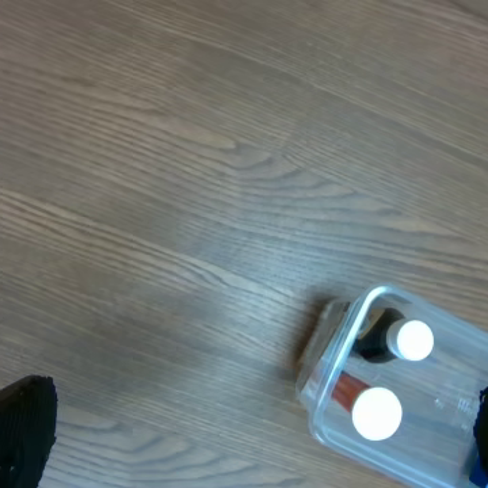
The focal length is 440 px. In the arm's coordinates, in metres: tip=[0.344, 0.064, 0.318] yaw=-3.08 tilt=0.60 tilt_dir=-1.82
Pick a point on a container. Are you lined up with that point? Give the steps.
Container: pixel (427, 454)
Going straight down, the gripper lands at: (191, 317)
Offset right in the picture ~ 0.240 m
Offset up in the picture ~ -0.139 m
Picture right, in the arm's axes = (cos(yaw), sin(yaw)) = (cos(-3.08), sin(-3.08)) = (-0.998, -0.062)
Picture up, in the arm's axes = (-sin(yaw), cos(yaw)) = (0.062, -0.998)
Move = offset right * picture right + offset up * picture up = 0.240 * (-0.998, -0.062) + (-0.139) * (0.062, -0.998) = (-0.248, 0.124) m
Target = tip + move = (0.344, 0.064) + (-0.248, 0.124) = (0.096, 0.188) m
Distance to move = sqrt((-0.248)**2 + 0.124**2) = 0.277 m
Lined up (within 0.02 m)? 0.277 >= 0.02, so no
